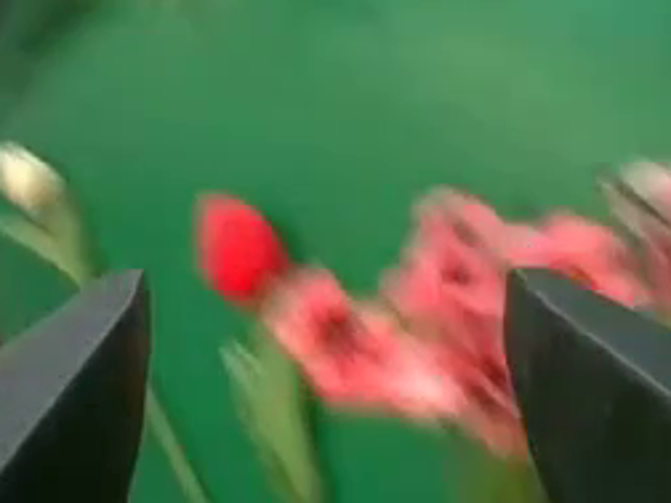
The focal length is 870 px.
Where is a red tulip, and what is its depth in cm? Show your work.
Pixel: (246, 262)
Edges: (205, 276), (262, 219)
Apparent span = √((262 - 205)² + (276 - 219)²) = 81 px
Real span ≈ 3.7 cm
Distance = focal length × real span / apparent span = 870 × 3.7 / 81 = 39.7 cm
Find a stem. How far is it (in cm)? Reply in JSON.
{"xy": [174, 456], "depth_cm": 39.8}
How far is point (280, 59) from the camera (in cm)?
37.9
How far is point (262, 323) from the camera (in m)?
0.366
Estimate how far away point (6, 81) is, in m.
0.573
